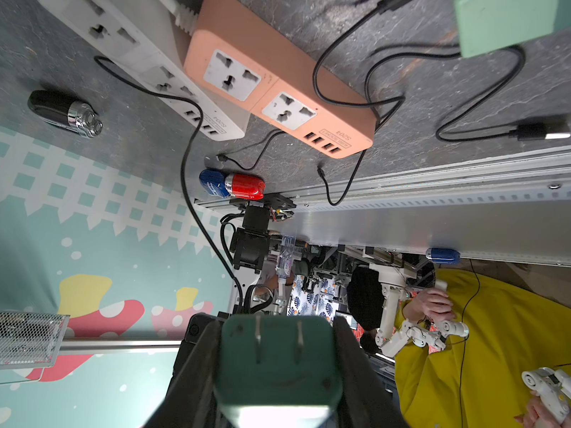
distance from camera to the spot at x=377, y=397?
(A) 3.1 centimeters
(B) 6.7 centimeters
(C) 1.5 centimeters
B
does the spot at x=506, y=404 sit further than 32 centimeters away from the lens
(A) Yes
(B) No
A
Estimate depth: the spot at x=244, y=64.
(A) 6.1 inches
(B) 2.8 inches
A
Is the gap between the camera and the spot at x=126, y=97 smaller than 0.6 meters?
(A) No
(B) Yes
B
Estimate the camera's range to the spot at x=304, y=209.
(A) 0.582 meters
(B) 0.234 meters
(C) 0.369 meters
A
